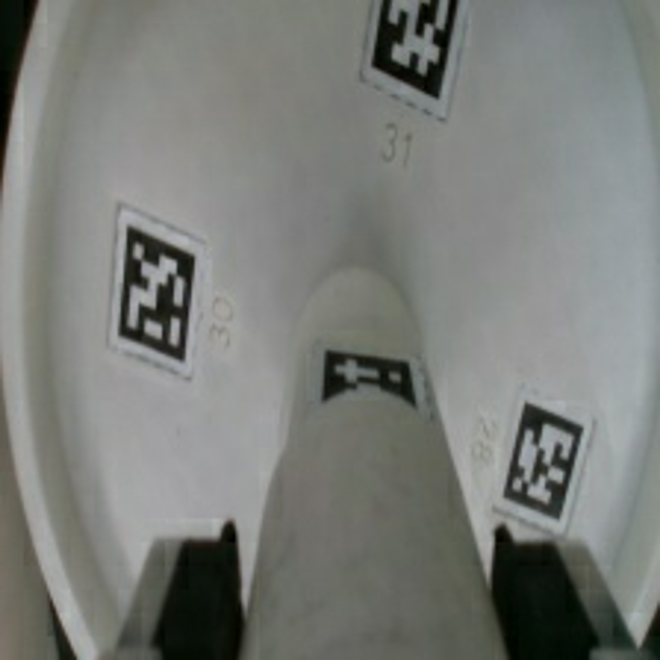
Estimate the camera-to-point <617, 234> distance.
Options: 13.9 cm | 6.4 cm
13.9 cm
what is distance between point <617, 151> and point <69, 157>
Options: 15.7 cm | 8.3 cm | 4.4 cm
15.7 cm
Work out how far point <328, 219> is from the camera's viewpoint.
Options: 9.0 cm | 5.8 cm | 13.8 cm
13.8 cm
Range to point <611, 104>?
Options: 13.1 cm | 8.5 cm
13.1 cm
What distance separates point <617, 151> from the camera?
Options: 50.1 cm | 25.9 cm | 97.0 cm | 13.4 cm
13.4 cm
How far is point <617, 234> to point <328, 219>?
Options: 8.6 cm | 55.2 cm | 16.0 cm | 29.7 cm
8.6 cm
